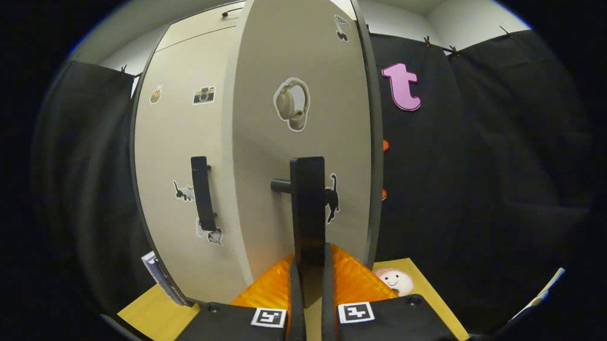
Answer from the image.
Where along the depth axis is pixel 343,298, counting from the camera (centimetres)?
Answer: 6.6
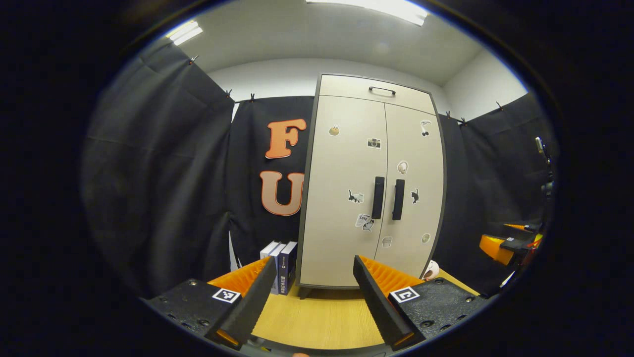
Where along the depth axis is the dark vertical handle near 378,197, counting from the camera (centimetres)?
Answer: 45.7
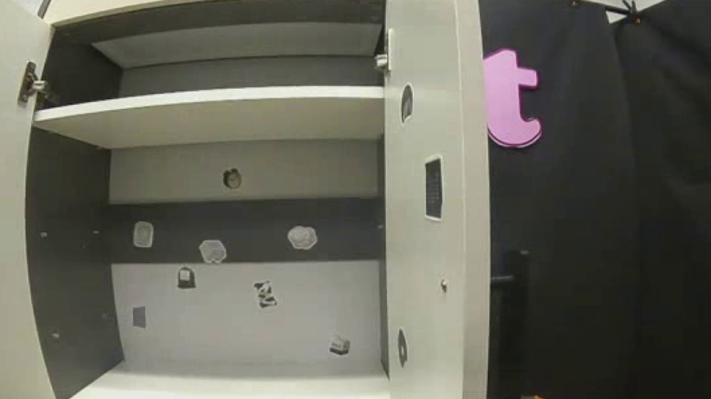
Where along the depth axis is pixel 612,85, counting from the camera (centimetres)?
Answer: 30.9
